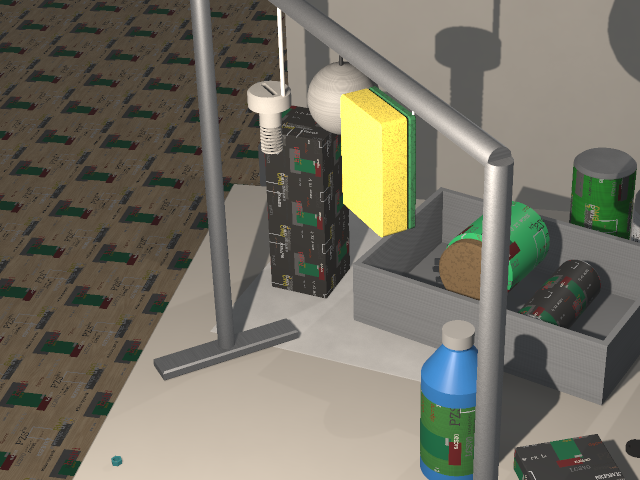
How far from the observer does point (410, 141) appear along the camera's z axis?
0.99 m

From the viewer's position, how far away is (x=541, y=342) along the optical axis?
144.4 cm

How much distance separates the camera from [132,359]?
305.8 cm

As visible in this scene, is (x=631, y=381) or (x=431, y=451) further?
(x=631, y=381)

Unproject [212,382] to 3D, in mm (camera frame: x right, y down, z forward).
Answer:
(-115, 152, 1492)

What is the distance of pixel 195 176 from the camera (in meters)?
3.76

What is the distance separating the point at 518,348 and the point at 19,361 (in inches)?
71.83

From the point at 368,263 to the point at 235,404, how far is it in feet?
0.74

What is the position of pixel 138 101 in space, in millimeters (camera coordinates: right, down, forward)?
(-540, -412, 4162)

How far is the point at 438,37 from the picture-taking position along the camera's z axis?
2.08 metres

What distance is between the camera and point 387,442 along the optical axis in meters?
1.40

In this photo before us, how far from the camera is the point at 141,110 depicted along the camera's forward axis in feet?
13.48

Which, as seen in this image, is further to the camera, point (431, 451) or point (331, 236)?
point (331, 236)

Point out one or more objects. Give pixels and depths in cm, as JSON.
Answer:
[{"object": "can", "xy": [603, 191], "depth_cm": 163.9}, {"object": "bolt", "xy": [269, 111], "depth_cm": 119.4}]

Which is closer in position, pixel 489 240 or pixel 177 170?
pixel 489 240

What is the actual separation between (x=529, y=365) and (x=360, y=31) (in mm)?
787

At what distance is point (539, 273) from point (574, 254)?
2.16 inches

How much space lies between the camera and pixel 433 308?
1506mm
